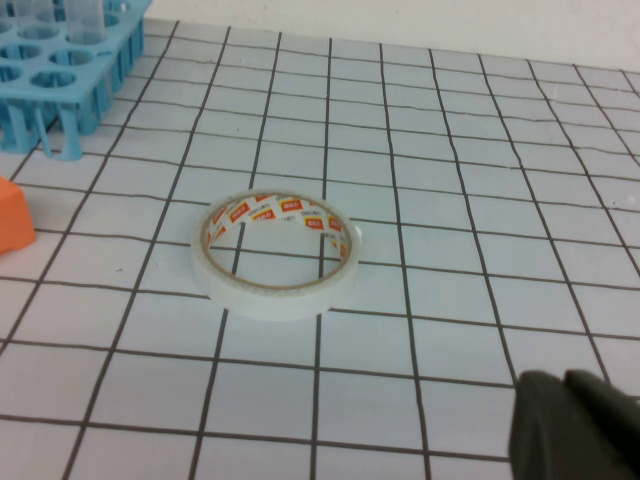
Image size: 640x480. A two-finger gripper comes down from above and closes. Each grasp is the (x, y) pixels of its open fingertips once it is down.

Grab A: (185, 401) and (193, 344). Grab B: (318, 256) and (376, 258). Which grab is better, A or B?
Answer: B

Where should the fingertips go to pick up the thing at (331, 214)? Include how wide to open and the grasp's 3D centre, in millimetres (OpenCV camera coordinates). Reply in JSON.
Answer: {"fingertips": [[318, 259], [377, 265]], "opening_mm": 34, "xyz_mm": [20, 9, 338]}

